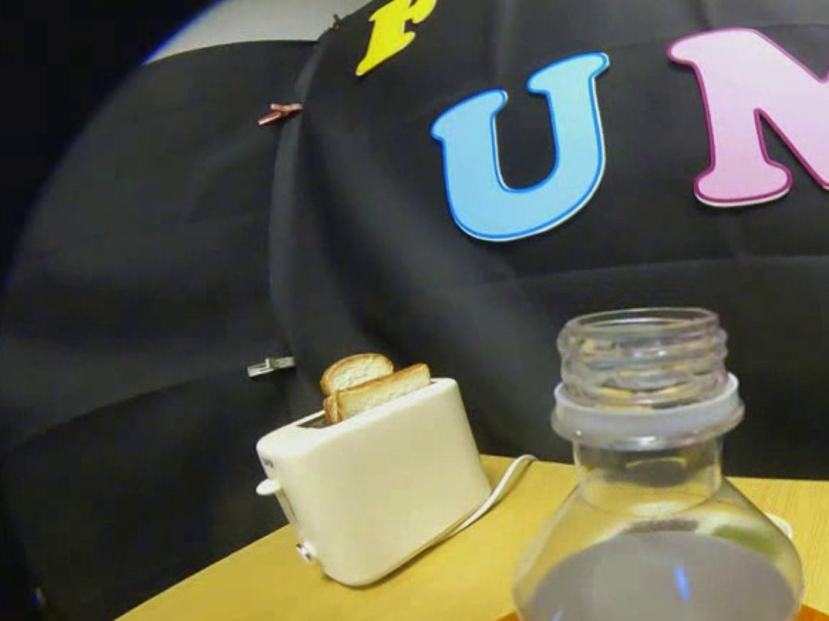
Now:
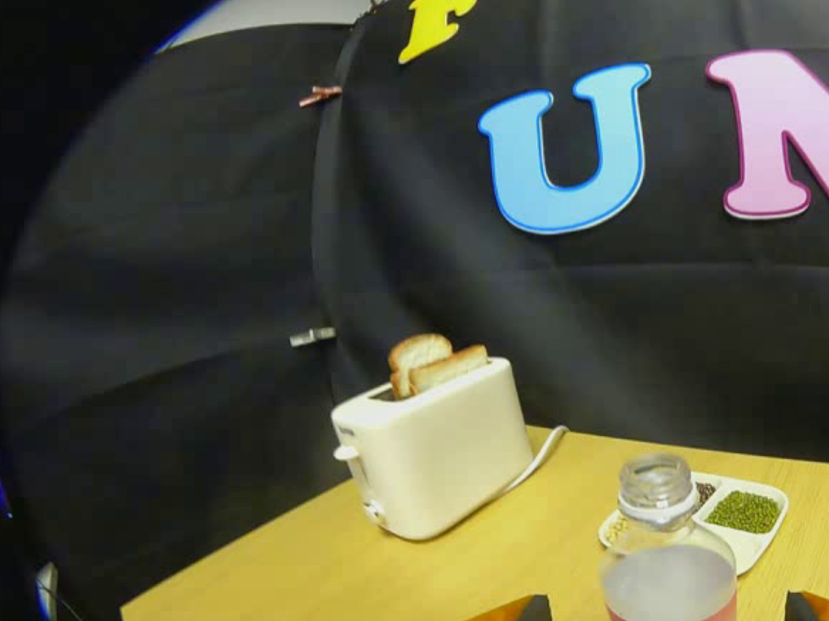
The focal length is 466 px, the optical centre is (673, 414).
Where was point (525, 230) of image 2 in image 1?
[480, 239]
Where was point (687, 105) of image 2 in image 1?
[649, 93]
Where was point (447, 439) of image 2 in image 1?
[382, 470]
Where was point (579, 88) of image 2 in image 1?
[534, 83]
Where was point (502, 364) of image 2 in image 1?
[447, 384]
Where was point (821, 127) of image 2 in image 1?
[796, 102]
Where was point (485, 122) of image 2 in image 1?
[438, 127]
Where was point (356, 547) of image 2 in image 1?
[289, 594]
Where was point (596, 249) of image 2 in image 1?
[557, 254]
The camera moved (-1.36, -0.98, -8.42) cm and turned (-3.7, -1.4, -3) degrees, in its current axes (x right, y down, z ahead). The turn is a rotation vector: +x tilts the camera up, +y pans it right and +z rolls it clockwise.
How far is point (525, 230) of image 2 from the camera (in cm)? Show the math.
Same point in image 1: (480, 239)
Lens distortion: too large to triangulate
Depth by eye ≈ 65.2 cm
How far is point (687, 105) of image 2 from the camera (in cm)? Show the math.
Same point in image 1: (649, 93)
Lens distortion: too large to triangulate
Depth by eye ≈ 49.6 cm
